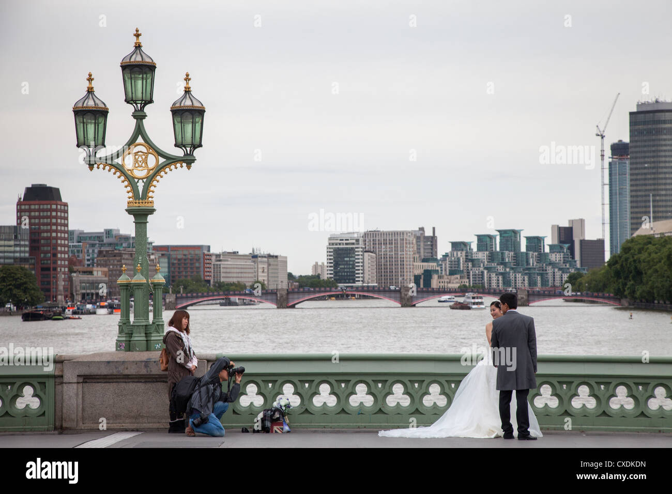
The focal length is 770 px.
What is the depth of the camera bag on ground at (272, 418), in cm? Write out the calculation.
Edges: (269, 408), (269, 432)
Real size ≈ 27.5 cm
Size in the image = 432 − 408 = 24 px
Depth = focal length × real size ÷ size in the image = 770 × 27.5 ÷ 24 = 882.3 cm
